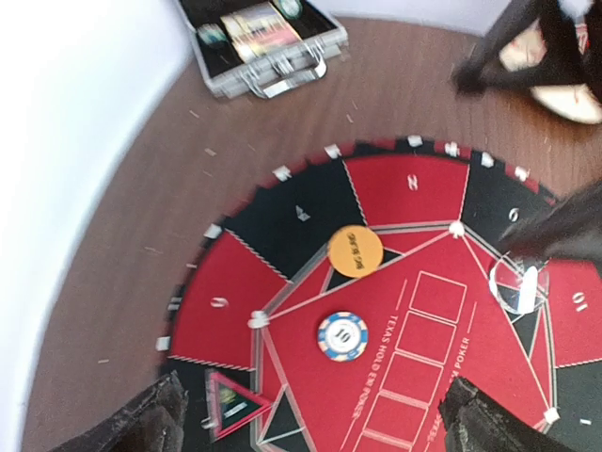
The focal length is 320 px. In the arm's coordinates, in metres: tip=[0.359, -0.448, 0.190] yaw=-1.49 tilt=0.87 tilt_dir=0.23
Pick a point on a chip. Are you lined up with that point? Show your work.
Chip: pixel (343, 330)
Spot straight below the gripper: (349, 383)
Offset right in the picture ~ -0.003 m
Offset up in the picture ~ 0.045 m
Picture right, in the arm's axes = (cos(yaw), sin(yaw)) = (cos(-1.49), sin(-1.49)) = (0.081, -0.997)
Picture up, in the arm's axes = (-sin(yaw), cos(yaw)) = (0.997, 0.081)
Move = offset right * picture right + offset up * picture up = -0.003 * (0.081, -0.997) + 0.045 * (0.997, 0.081) = (0.045, 0.007) m
Goal = tip + move = (0.359, -0.448) + (0.045, 0.007) = (0.404, -0.441) m
Distance to move = sqrt(0.045**2 + 0.007**2) = 0.046 m
Lined up (within 0.02 m)? 0.046 >= 0.02, so no
